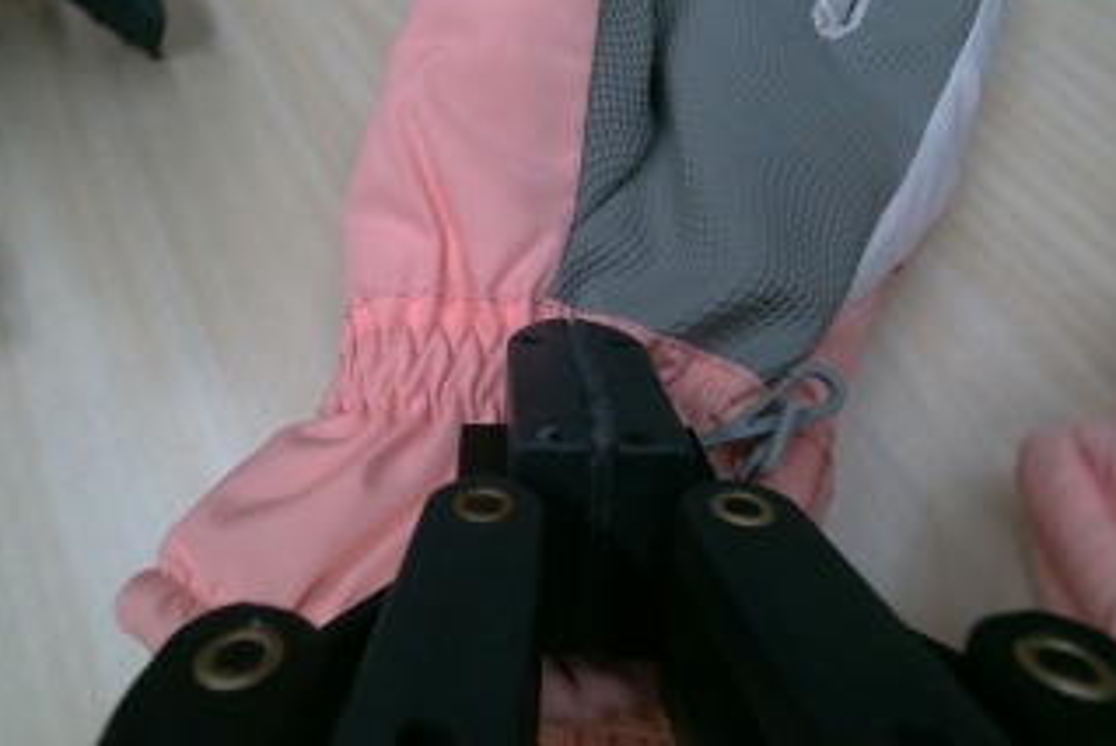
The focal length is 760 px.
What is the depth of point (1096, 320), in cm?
13.7
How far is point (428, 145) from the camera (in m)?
0.133
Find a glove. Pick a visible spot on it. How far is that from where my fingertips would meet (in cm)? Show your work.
Where the fingertips would meet: pixel (552, 369), depth ~ 11.2 cm
Glove: pixel (666, 141), depth ~ 14.0 cm
Ahead = object depth - fingertip depth = 14.0 - 11.2 = 2.8 cm
Right of the fingertips ~ 2.3 cm
Down from the fingertips ~ -4.0 cm
Distance = sqrt(ahead**2 + right**2 + down**2) = sqrt(2.8**2 + 2.3**2 + (-4.0)**2) = 5.4 cm
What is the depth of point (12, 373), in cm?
16.8
